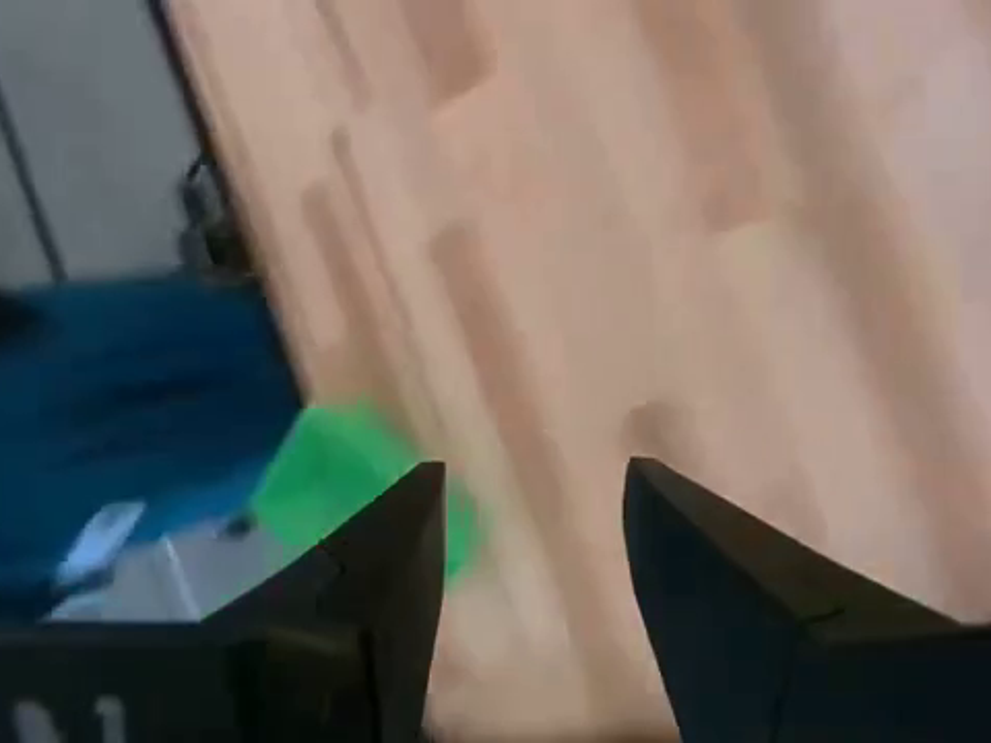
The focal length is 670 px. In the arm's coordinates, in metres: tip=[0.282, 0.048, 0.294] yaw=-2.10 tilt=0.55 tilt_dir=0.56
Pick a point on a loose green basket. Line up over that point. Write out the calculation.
Loose green basket: at (345, 486)
Where the gripper would land: (748, 355)
Gap right in the image ~ -0.275 m
Gap up in the image ~ -0.109 m
Image right, in the arm's axes = (cos(yaw), sin(yaw)) = (cos(-2.10), sin(-2.10)) = (-0.505, -0.863)
Image up, in the arm's axes = (-sin(yaw), cos(yaw)) = (0.863, -0.505)
Move = gap right * image right + gap up * image up = -0.275 * (-0.505, -0.863) + (-0.109) * (0.863, -0.505) = (0.045, 0.292) m
New position = tip + move = (0.282, 0.048) + (0.045, 0.292) = (0.327, 0.340) m
Distance to move = sqrt(0.045**2 + 0.292**2) = 0.295 m
Lined up before moving (within 0.02 m)? 0.295 >= 0.02, so no
